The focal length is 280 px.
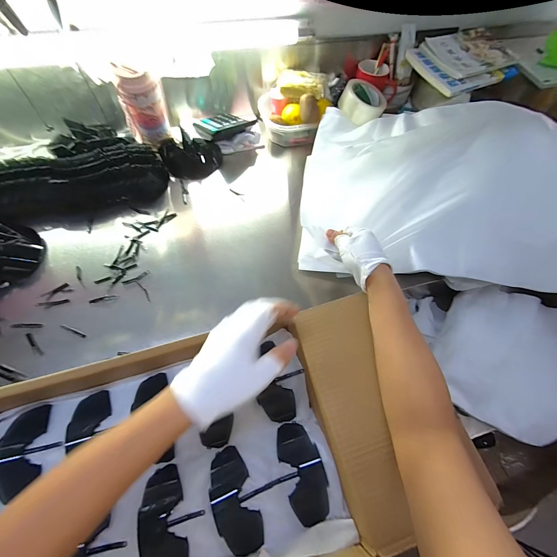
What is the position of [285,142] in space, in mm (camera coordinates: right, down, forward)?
(19, -364, 739)

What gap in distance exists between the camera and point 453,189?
1.742 feet

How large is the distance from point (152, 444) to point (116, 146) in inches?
23.69

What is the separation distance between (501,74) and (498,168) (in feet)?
1.22

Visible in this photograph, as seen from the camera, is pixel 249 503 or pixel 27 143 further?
pixel 27 143

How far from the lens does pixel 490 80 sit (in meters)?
0.70

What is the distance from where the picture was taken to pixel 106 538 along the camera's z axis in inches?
14.54

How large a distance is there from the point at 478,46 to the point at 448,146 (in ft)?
1.29

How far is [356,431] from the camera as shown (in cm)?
37.7

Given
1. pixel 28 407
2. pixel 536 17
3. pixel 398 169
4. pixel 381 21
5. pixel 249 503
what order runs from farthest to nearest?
pixel 536 17 > pixel 381 21 > pixel 398 169 > pixel 28 407 > pixel 249 503

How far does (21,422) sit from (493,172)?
0.93 meters

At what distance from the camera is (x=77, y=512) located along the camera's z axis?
215mm

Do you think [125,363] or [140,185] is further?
[140,185]

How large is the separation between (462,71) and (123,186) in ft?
2.73

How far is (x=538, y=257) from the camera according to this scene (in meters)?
0.52

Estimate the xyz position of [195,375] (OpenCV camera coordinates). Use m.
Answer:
(-0.080, 0.093, 0.266)

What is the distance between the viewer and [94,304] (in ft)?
1.64

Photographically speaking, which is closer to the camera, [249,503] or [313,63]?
[249,503]

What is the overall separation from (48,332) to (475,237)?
768 millimetres

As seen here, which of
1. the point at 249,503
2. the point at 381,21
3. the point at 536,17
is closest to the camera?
the point at 249,503

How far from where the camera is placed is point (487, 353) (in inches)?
23.90

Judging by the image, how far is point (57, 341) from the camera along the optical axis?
0.46 meters

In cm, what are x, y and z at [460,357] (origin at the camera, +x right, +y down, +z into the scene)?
(39.6, 17.2, 60.3)
